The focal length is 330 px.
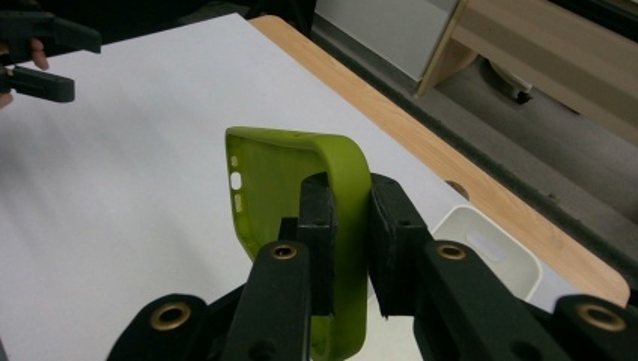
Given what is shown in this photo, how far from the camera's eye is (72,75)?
0.481 m

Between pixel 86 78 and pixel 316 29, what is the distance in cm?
163.0

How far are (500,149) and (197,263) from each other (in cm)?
155.0

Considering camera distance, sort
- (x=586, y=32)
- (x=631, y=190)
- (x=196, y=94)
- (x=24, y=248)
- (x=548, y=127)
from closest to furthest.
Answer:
(x=24, y=248) < (x=196, y=94) < (x=586, y=32) < (x=631, y=190) < (x=548, y=127)

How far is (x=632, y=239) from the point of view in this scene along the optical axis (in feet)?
4.314

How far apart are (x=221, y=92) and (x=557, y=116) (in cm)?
191.8

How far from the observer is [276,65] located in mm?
583

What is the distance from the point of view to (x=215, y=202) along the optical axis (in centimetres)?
39.5

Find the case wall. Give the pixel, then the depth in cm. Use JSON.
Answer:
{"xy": [342, 187], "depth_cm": 9.0}

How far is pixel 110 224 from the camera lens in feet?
1.168

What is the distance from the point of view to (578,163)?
5.085ft

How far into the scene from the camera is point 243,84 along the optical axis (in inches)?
21.10

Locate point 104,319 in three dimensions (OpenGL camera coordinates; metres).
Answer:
(-0.198, -0.130, -0.300)

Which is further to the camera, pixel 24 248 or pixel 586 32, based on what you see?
pixel 586 32

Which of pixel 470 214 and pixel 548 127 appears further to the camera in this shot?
pixel 548 127

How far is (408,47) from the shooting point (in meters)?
1.543

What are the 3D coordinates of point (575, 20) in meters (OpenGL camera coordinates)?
(0.871, 0.541, -1.099)

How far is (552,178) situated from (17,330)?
5.821ft
